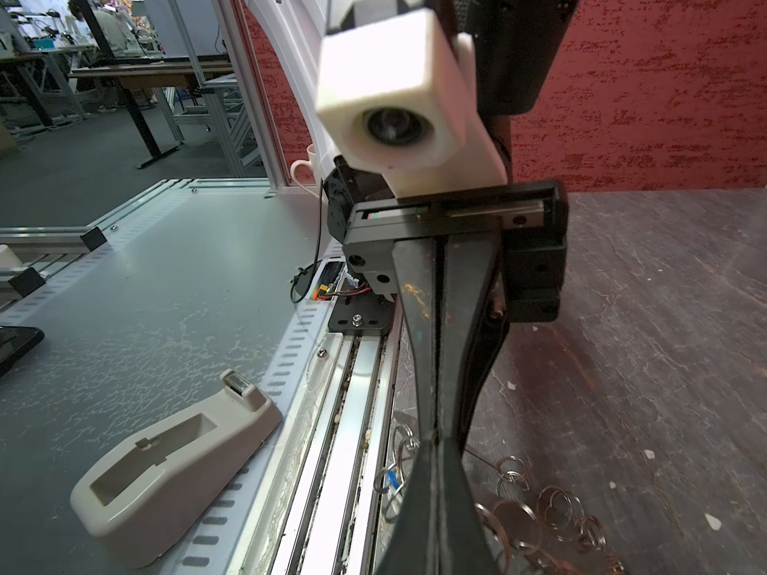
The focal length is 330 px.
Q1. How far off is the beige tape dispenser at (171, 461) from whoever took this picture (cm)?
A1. about 22.1 cm

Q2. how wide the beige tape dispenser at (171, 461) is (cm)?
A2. about 7.0 cm

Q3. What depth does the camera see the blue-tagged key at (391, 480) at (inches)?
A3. about 10.1 in

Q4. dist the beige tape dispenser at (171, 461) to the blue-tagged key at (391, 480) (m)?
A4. about 0.151 m

